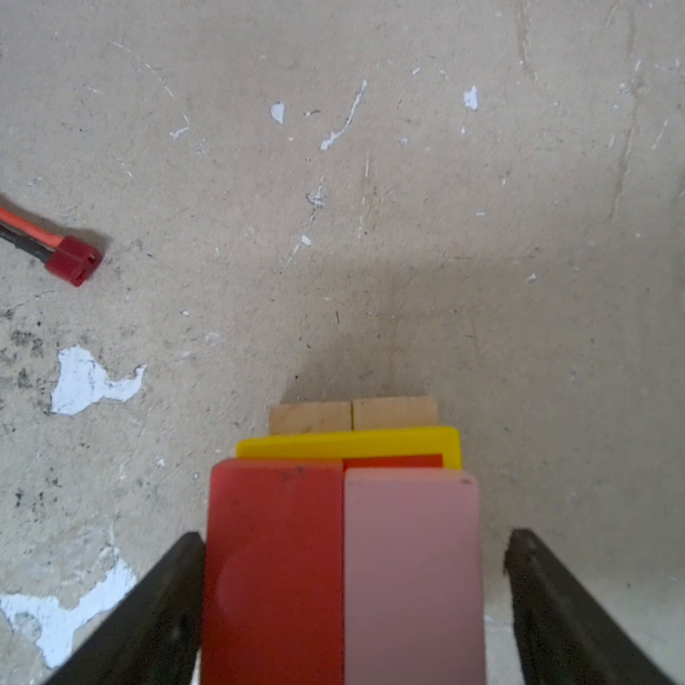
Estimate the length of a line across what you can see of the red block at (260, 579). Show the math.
Actual span ≈ 2.9 cm
Edges: (205, 579), (342, 579)
Span in pixels = 342 - 205 = 137 px
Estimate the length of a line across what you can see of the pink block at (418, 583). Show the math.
Actual span ≈ 2.8 cm
Edges: (344, 584), (481, 583)
Span in pixels = sqrt((481 - 344)^2 + (584 - 583)^2) = 137 px
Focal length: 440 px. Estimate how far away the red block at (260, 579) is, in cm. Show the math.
Distance = focal length * actual span / span in pixels = 440 * 2.9 / 137 = 9.3 cm
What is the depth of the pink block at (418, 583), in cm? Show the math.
Distance = focal length * actual span / span in pixels = 440 * 2.8 / 137 = 9.0 cm
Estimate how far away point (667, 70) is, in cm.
16.1
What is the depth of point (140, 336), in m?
0.15
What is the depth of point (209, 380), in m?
0.14
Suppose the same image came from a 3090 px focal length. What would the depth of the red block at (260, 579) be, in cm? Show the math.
Distance = focal length * actual span / span in pixels = 3090 * 2.9 / 137 = 65.4 cm
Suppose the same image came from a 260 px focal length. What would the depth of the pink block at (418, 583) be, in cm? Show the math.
Distance = focal length * actual span / span in pixels = 260 * 2.8 / 137 = 5.3 cm
